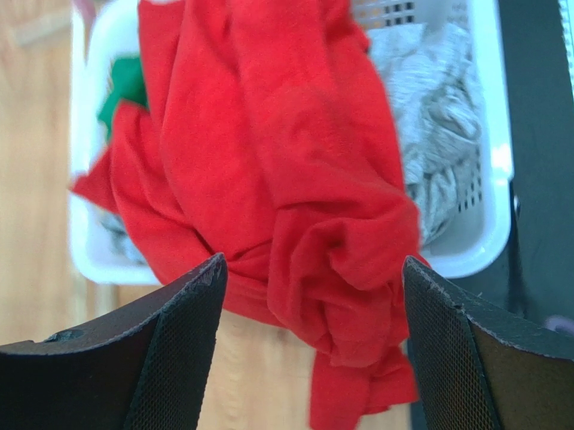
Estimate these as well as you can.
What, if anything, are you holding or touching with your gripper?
The gripper is open around part of the red cloth, and it doesn't appear to be gripping it.
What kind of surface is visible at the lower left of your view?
A light wood surface
How much distance separates the camera from the red cloth at column 333, row 268, in m? A rough figure will do. Answer in JSON.
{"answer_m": 0.21}
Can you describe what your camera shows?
Two black gripper fingers are in front of a bunched red cloth that hangs over the edge of a white plastic basket, with a grey crumpled material and something green also inside it.
How far is the red cloth at column 333, row 268 from the spot at column 385, row 76, in m? A rough figure will do. Answer in JSON.
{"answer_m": 0.15}
